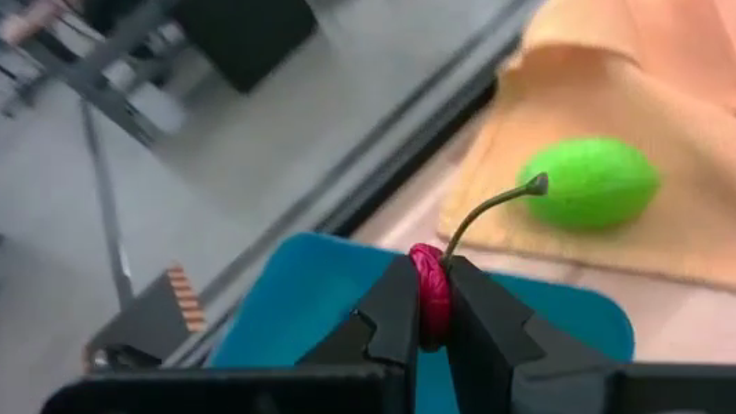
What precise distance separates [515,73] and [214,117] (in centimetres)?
251.9

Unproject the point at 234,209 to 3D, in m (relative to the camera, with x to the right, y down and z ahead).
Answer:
(-0.587, 0.008, 1.992)

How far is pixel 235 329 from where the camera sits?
0.25m

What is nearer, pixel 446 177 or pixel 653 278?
pixel 653 278

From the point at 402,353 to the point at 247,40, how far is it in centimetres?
260.1

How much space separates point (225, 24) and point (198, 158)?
712 mm

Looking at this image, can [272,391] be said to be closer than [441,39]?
Yes

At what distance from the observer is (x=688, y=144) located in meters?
0.22

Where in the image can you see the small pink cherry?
(427, 294)

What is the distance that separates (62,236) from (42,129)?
6.261 feet

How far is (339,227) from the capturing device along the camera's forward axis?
33.1cm

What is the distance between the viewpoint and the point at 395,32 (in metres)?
2.26

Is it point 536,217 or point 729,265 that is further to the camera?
point 536,217

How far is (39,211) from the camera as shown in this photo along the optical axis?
2.98 metres

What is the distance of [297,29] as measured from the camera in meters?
2.50

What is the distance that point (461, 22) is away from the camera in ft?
6.70

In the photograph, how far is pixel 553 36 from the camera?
26.1cm

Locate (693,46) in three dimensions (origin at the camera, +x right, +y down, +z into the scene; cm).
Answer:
(20.8, -10.3, 27.2)

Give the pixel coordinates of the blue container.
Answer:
(557,318)
